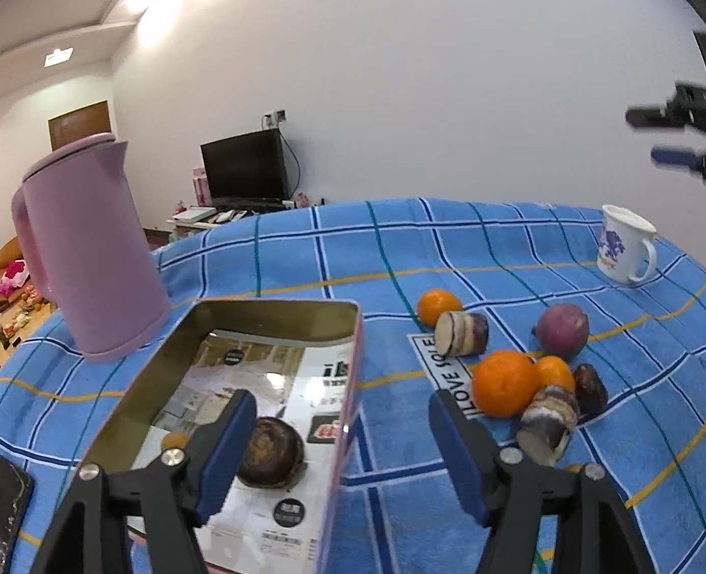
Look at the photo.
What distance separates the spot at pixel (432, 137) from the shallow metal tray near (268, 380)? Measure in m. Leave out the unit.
1.377
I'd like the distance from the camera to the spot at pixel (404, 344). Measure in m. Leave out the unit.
0.256
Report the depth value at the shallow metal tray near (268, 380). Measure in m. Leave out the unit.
0.228
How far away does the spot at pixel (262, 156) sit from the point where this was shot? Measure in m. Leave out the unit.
1.663
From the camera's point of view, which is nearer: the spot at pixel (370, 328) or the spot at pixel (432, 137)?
spot at pixel (370, 328)
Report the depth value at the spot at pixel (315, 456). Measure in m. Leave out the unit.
0.168
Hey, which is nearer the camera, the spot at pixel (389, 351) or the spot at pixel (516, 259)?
spot at pixel (389, 351)
